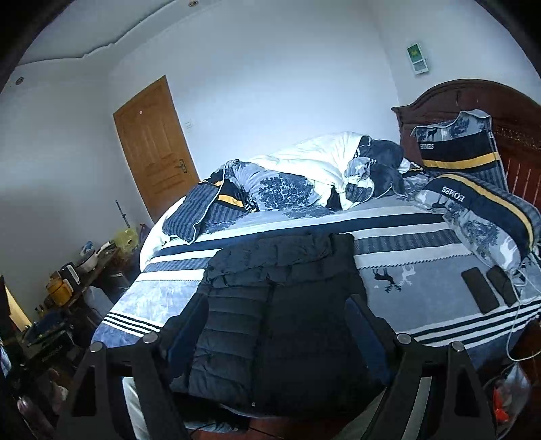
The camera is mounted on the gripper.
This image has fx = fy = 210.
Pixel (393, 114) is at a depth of 1.7 meters.
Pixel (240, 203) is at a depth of 1.3 meters.
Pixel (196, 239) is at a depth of 1.2 meters.
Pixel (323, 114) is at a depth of 1.8 meters.
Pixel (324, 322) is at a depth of 0.5 meters.
